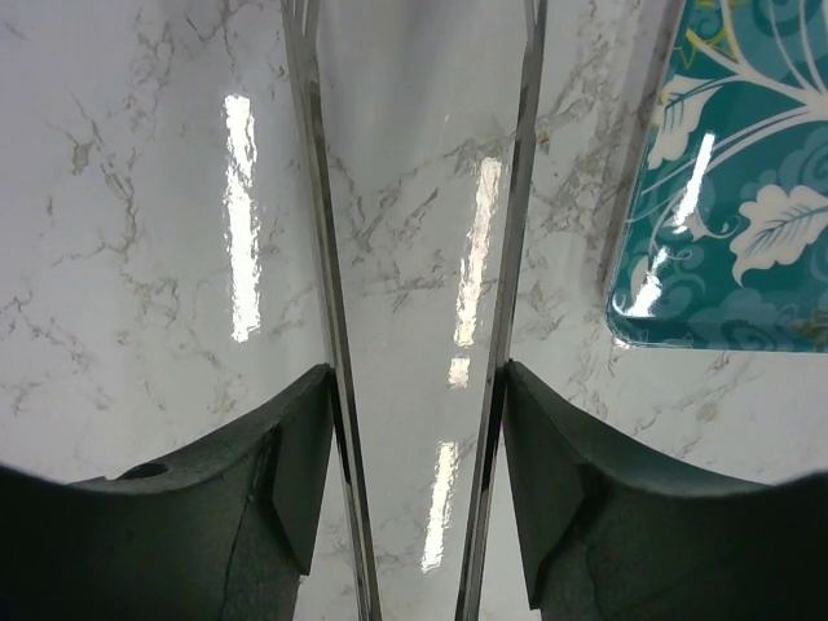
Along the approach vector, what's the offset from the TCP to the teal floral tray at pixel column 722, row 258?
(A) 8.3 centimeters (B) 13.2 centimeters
(A) 8.3 centimeters
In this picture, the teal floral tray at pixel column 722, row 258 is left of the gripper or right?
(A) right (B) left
(A) right
